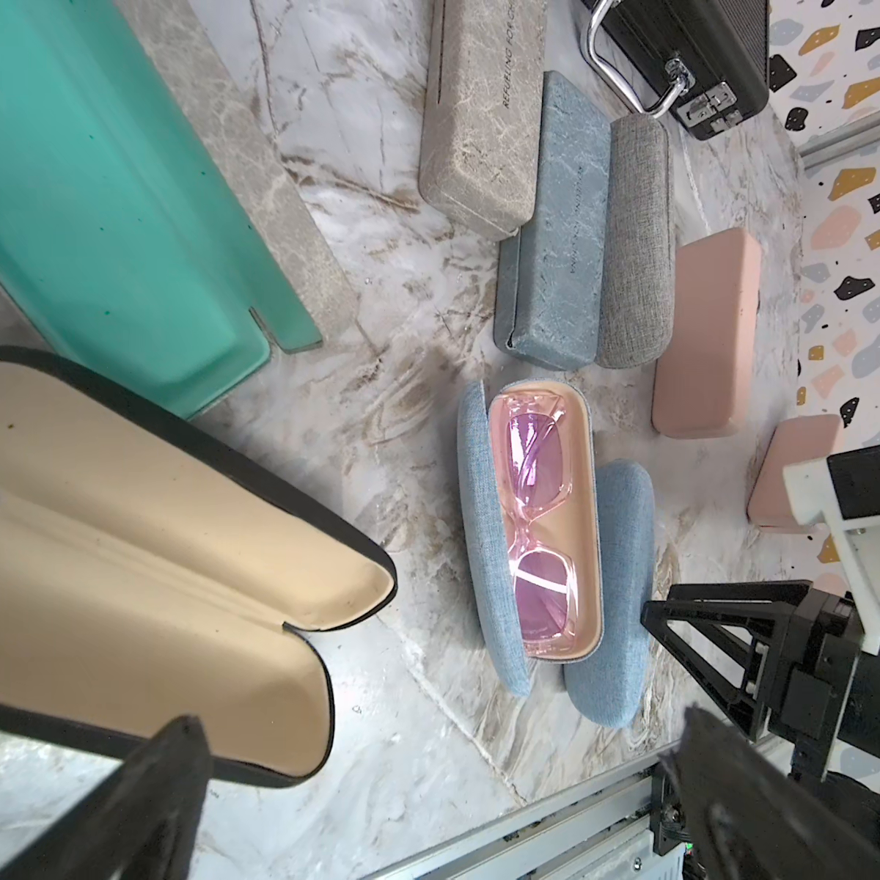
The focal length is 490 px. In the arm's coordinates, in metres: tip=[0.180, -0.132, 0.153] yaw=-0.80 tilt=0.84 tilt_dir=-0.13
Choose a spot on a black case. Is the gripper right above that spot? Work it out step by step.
Black case: pixel (73, 564)
Spot straight below the gripper: (217, 594)
Offset right in the image ≈ -0.046 m
Offset up in the image ≈ 0.017 m
Image right, in the arm's axes = (cos(yaw), sin(yaw)) = (cos(-0.80), sin(-0.80)) = (0.697, -0.717)
Image up, in the arm's axes = (-sin(yaw), cos(yaw)) = (0.717, 0.697)
Move = offset right × image right + offset up × image up = -0.046 × (0.697, -0.717) + 0.017 × (0.717, 0.697) = (-0.020, 0.045) m
Target = tip + move = (0.180, -0.132) + (-0.020, 0.045) = (0.160, -0.087) m
Length of the move = √((-0.020)² + 0.045²) = 0.049 m
Lined up (within 0.02 m)? 0.049 ≥ 0.02, so no
